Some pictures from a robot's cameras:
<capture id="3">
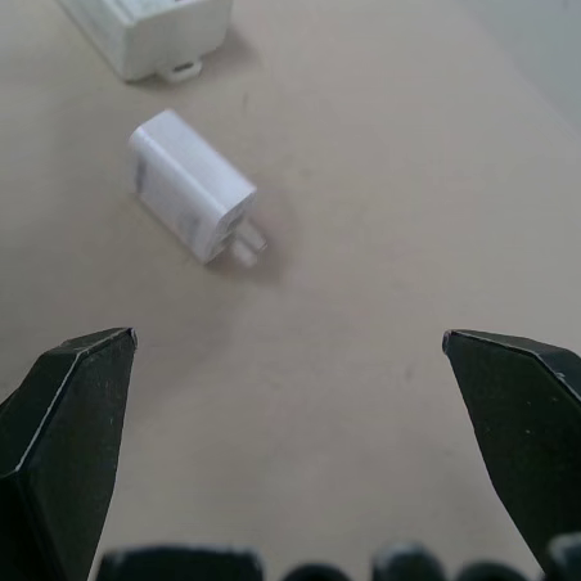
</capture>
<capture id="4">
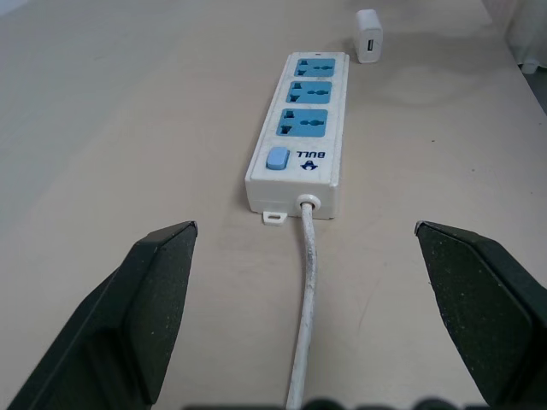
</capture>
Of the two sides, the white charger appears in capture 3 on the left.
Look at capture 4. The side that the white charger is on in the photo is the right.
